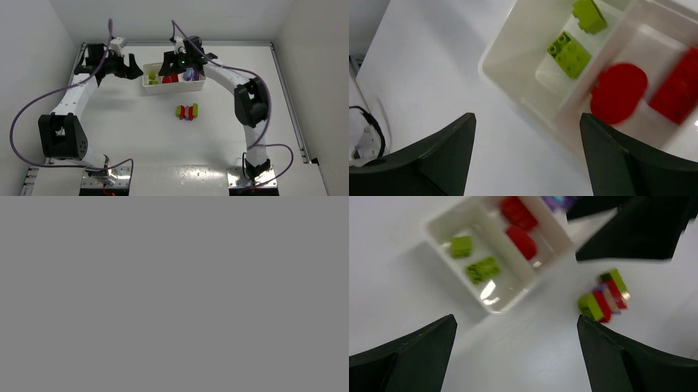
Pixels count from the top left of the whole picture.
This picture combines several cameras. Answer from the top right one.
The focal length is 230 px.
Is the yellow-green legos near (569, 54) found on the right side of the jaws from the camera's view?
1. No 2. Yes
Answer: 2
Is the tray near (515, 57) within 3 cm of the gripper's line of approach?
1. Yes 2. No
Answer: 2
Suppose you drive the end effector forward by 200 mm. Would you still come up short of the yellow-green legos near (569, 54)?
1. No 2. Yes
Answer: 1
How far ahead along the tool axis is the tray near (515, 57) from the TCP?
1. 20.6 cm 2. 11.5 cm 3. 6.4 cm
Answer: 2
